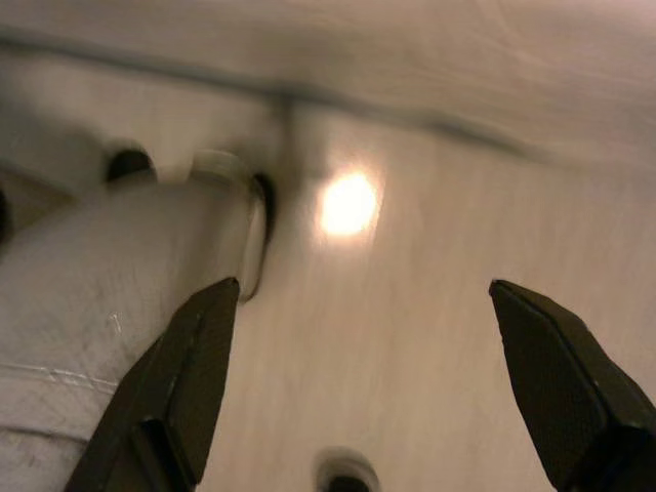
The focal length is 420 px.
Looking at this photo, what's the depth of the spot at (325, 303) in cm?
65.9 centimeters
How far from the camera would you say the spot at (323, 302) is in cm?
65.9 centimeters
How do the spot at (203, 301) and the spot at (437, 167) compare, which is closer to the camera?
the spot at (203, 301)
